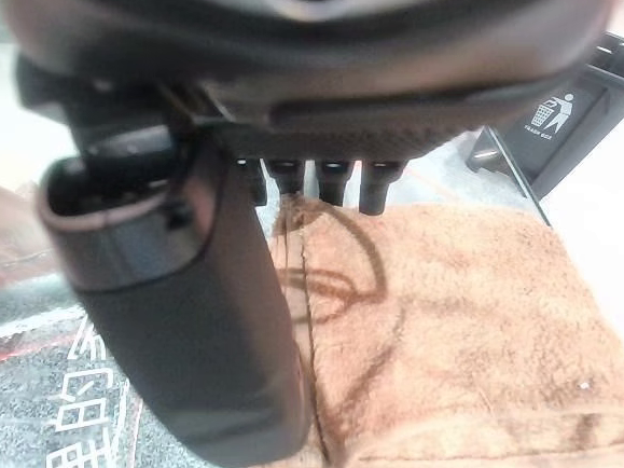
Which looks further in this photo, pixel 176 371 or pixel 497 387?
pixel 497 387

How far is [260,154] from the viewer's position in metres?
0.075

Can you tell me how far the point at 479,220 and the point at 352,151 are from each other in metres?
0.180

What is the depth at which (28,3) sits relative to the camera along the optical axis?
4.0cm

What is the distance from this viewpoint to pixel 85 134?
0.164ft

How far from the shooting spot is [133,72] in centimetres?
4.8

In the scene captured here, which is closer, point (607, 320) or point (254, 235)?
point (254, 235)

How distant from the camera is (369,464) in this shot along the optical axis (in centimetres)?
13.0

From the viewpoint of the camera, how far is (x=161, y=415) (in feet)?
0.215

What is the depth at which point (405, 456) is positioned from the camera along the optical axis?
133 millimetres

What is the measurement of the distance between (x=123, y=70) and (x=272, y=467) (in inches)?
5.68

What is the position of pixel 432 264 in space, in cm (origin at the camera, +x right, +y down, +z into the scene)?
(7.3, 1.9, 19.5)

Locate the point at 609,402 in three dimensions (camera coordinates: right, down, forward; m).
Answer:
(0.143, 0.081, 0.154)

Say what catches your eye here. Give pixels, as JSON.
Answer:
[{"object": "brown cloth", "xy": [448, 314]}]

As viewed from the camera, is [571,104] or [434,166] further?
[571,104]

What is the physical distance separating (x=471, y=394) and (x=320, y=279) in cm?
9.1

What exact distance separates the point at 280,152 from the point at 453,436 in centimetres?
14.4

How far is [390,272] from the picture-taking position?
19.0cm
